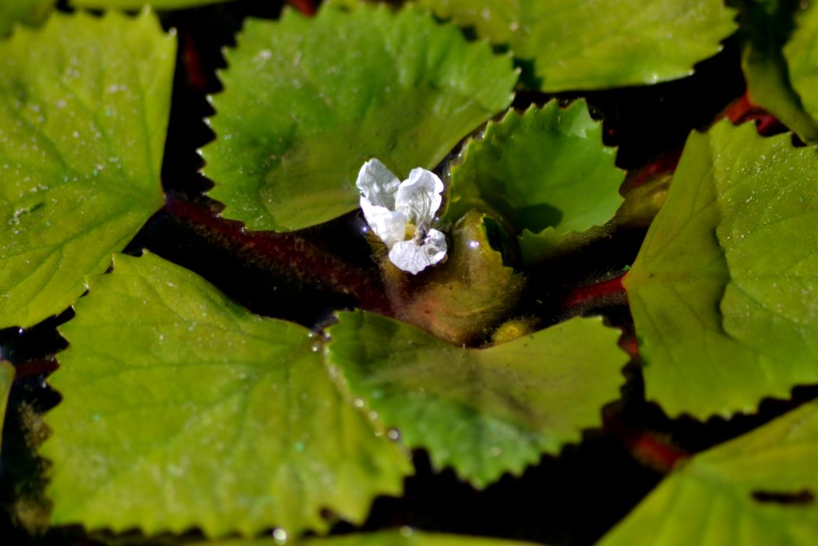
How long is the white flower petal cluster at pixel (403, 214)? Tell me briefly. 1.6cm, roughly.
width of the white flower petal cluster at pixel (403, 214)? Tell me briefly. Probably around 1.1cm.
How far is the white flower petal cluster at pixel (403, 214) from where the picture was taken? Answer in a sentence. That's 15.2cm.
